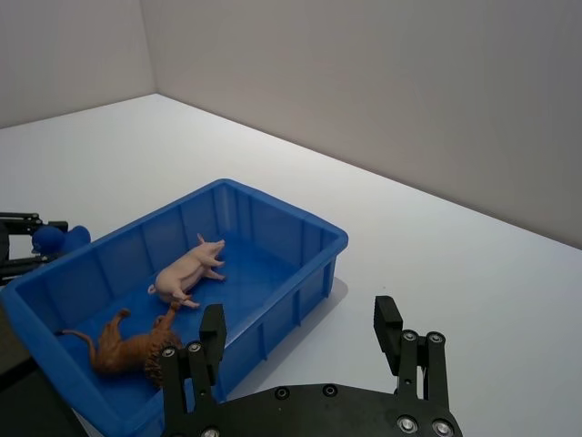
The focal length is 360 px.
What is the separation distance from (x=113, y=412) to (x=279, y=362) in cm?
14.0

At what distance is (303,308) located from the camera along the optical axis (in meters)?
0.333

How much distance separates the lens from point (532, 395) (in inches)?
11.29

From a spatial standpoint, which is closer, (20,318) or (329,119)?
(20,318)

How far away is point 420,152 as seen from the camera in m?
0.527

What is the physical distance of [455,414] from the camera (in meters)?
0.274

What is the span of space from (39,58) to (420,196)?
784 mm

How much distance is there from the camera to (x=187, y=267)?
360 millimetres

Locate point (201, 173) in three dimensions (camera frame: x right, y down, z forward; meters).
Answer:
(-0.143, -0.075, 0.586)

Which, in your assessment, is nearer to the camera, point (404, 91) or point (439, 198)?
point (404, 91)

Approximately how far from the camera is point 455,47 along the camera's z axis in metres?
0.439

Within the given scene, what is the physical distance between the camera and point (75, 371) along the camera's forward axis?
0.221 meters

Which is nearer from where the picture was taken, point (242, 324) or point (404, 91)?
point (242, 324)

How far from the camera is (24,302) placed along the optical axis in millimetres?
262

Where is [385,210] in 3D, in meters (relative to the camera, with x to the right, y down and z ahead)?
(0.134, -0.012, 0.498)

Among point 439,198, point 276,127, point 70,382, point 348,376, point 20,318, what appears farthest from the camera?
point 276,127

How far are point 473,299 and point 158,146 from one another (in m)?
0.572

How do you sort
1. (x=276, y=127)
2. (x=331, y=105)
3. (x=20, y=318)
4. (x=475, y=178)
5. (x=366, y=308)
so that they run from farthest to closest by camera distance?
(x=276, y=127), (x=331, y=105), (x=475, y=178), (x=366, y=308), (x=20, y=318)

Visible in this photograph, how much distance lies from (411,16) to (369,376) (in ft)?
1.414

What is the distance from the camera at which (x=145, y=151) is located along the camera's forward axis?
0.651m

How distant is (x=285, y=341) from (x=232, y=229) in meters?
0.168

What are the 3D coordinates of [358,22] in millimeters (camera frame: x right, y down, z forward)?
(99, -279, 504)
